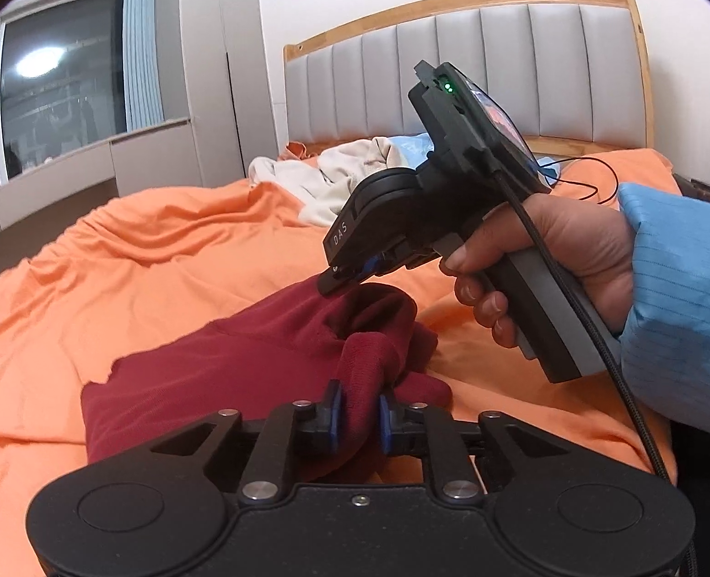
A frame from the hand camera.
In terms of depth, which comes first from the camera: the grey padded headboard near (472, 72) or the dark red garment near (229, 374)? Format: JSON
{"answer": "dark red garment"}
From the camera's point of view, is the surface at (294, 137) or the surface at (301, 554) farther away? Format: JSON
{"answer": "surface at (294, 137)"}
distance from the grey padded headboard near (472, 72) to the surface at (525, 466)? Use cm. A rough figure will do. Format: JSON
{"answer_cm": 109}
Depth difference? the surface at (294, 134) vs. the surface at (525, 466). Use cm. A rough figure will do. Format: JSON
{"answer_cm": 137}
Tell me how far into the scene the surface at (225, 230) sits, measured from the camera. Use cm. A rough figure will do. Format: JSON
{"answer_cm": 71}
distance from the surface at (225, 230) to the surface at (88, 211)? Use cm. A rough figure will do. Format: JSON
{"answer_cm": 127}
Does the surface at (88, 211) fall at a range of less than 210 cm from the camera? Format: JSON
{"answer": true}
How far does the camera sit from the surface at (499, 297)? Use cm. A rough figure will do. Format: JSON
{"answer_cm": 17}
